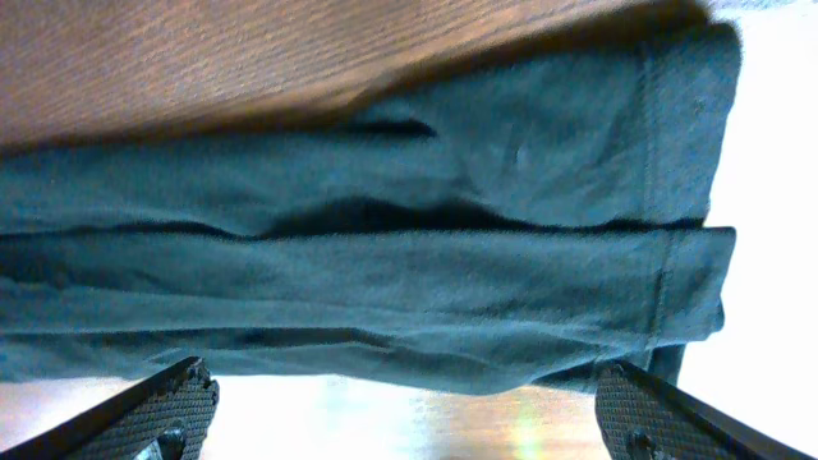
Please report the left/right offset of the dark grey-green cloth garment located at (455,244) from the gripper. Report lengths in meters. Right: 0.021 m.
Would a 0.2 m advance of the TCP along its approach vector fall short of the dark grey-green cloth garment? No.
